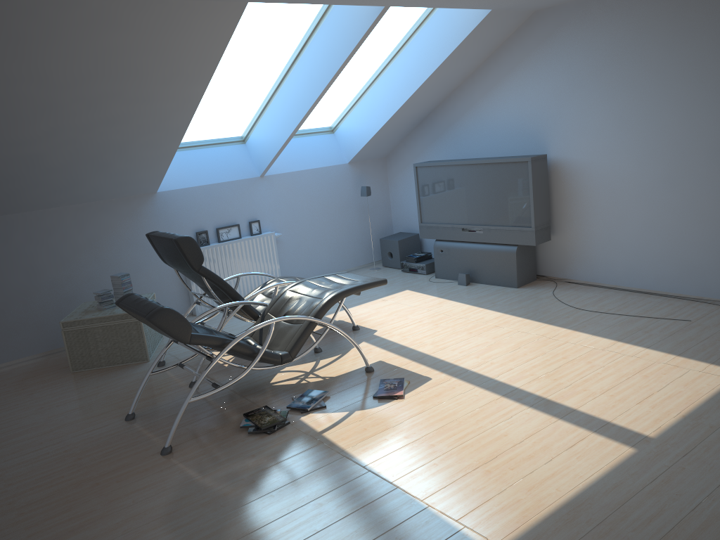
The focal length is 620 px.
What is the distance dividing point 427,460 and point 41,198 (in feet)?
15.5

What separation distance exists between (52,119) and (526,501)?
449cm

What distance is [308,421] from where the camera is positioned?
4.33 metres

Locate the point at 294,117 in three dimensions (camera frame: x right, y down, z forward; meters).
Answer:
(-0.73, -1.70, 6.91)

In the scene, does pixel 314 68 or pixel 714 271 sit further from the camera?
pixel 314 68

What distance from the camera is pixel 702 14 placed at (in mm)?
5331

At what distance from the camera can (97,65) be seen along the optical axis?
15.2 feet

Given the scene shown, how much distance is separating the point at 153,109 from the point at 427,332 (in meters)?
3.19

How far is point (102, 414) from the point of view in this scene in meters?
4.86

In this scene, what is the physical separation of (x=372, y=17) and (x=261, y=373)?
328cm

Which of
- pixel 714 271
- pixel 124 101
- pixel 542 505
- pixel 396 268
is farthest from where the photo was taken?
pixel 396 268

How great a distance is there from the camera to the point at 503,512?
10.1 ft

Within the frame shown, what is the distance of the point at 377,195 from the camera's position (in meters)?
9.01

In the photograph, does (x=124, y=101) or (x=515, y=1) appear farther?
(x=515, y=1)

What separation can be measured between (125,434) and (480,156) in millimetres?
5146

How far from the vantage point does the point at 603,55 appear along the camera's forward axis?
6.10 m

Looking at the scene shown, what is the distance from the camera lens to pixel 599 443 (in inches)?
142

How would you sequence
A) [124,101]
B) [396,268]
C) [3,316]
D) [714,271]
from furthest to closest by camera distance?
[396,268] > [3,316] > [714,271] > [124,101]

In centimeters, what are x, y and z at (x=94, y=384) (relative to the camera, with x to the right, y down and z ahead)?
(-236, 101, 554)

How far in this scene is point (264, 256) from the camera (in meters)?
7.86

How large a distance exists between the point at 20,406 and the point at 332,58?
13.9 feet

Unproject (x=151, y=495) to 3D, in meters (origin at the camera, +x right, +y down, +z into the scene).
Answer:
(-1.21, 1.31, 3.62)

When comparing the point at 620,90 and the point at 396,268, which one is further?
the point at 396,268
